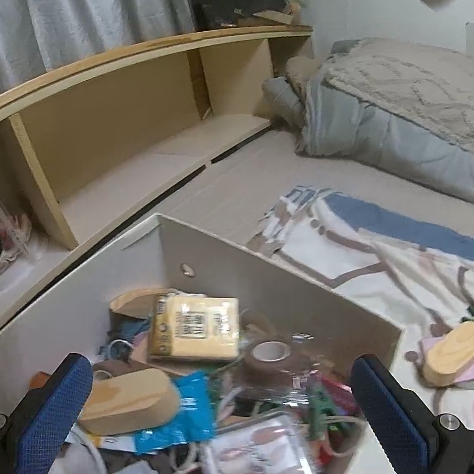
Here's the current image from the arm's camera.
**If this shot were printed on clear film and looked at from the back, would the brown tape roll located at <270, 354> appear on the right or left of the yellow packet located at <193, 329>?**
Left

**Knock the brown tape roll located at <270, 354> into the yellow packet located at <193, 329>: which way does the yellow packet located at <193, 329> go on camera, left or right?**
Left

**Should a rope on the long wooden block located at <127, 401> be pulled rightwards to centre it in the frame?**
Yes

